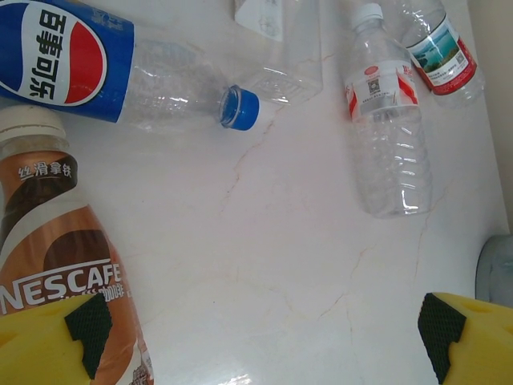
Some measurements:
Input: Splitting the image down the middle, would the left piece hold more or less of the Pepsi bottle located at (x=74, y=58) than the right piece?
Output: more
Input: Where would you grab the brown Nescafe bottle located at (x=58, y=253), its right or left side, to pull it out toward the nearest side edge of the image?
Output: left
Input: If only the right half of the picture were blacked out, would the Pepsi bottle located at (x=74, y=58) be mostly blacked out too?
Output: no
